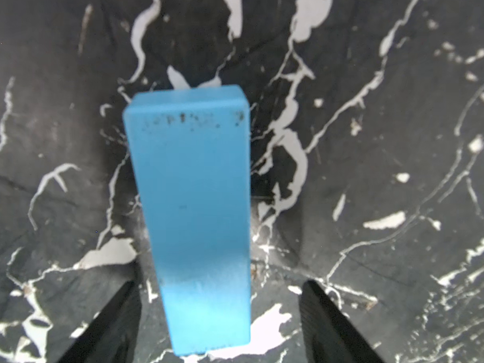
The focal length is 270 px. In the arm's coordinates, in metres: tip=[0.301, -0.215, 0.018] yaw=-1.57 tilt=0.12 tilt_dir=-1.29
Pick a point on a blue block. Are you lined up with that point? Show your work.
Blue block: pixel (191, 201)
Spot straight below the gripper: (221, 295)
Error right in the image ≈ -0.008 m
Error up in the image ≈ 0.047 m
Image right, in the arm's axes = (cos(yaw), sin(yaw)) = (cos(-1.57), sin(-1.57)) = (0.001, -1.000)
Image up, in the arm's axes = (-sin(yaw), cos(yaw)) = (1.000, 0.001)
Move = error right × image right + error up × image up = -0.008 × (0.001, -1.000) + 0.047 × (1.000, 0.001) = (0.047, 0.008) m
Target = tip + move = (0.301, -0.215) + (0.047, 0.008) = (0.348, -0.207) m
Length of the move = √(0.047² + 0.008²) = 0.048 m
Lined up (within 0.02 m)? 0.048 ≥ 0.02, so no
